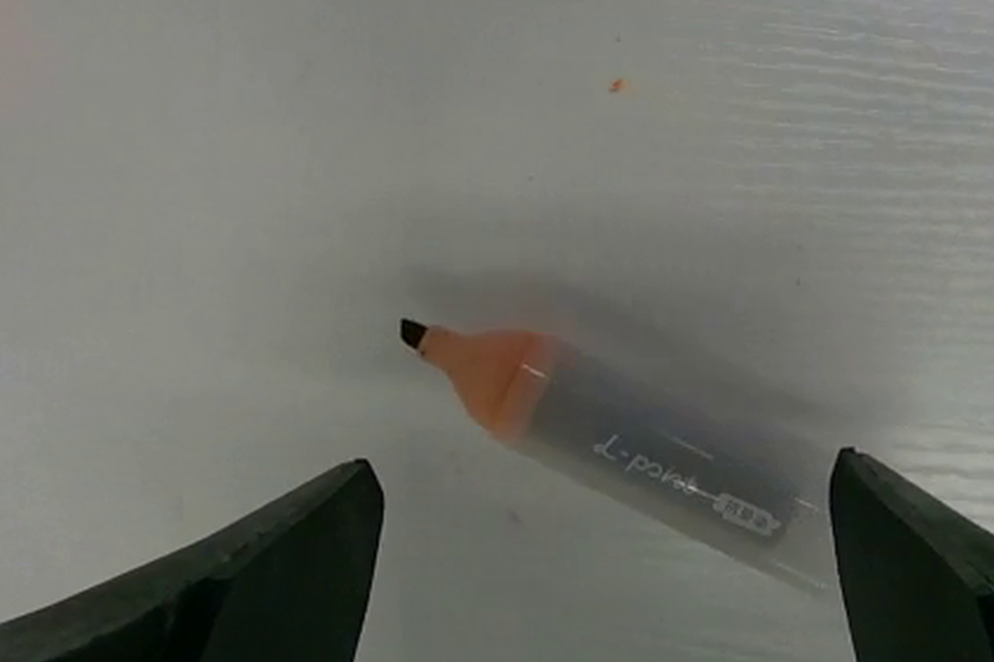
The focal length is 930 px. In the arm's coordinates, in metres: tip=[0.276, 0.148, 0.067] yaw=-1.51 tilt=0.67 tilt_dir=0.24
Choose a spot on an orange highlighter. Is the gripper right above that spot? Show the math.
Orange highlighter: at (534, 391)
Where the gripper would land: (640, 407)
Offset right in the image: about -0.020 m
Offset up in the image: about 0.004 m
Image right, in the arm's axes = (cos(yaw), sin(yaw)) = (cos(-1.51), sin(-1.51)) = (0.061, -0.998)
Image up, in the arm's axes = (-sin(yaw), cos(yaw)) = (0.998, 0.061)
Move = offset right * image right + offset up * image up = -0.020 * (0.061, -0.998) + 0.004 * (0.998, 0.061) = (0.003, 0.020) m
Goal = tip + move = (0.276, 0.148) + (0.003, 0.020) = (0.279, 0.168) m
Length of the move = sqrt(0.003^2 + 0.020^2) = 0.02022 m
Lined up (within 0.02 m)? 0.02022 >= 0.02, so no
